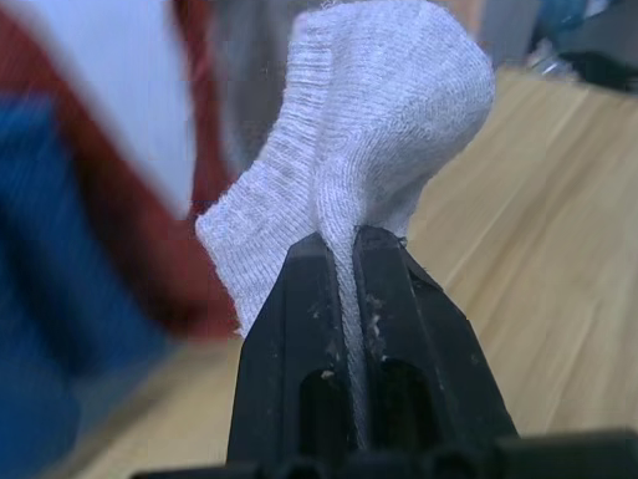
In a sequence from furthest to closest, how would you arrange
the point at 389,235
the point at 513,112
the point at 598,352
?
the point at 513,112 → the point at 598,352 → the point at 389,235

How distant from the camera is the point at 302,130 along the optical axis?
114 millimetres

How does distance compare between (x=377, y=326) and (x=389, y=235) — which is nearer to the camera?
(x=377, y=326)

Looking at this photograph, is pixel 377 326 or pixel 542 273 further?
pixel 542 273

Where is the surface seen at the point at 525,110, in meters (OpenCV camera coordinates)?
(0.223, -0.140, 0.529)

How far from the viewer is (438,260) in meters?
0.348

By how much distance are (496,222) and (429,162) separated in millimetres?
297

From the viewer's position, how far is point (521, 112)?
527 millimetres

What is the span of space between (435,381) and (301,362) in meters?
0.017

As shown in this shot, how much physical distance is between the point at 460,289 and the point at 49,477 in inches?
9.95

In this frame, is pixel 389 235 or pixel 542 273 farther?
pixel 542 273

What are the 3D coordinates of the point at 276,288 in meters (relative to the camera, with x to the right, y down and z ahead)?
(-0.007, 0.008, 0.079)

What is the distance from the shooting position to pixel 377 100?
0.341 feet

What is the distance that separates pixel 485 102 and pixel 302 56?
1.73 inches

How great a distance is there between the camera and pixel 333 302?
74 mm

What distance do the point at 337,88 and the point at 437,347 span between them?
6.6 centimetres

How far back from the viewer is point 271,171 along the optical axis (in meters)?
0.118

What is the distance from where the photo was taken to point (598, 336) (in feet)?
1.009

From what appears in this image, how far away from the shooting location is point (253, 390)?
0.064 m

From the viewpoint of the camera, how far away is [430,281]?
0.079m

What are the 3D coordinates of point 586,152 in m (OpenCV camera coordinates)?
(0.255, -0.083, 0.468)

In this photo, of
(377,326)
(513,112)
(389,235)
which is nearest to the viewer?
(377,326)
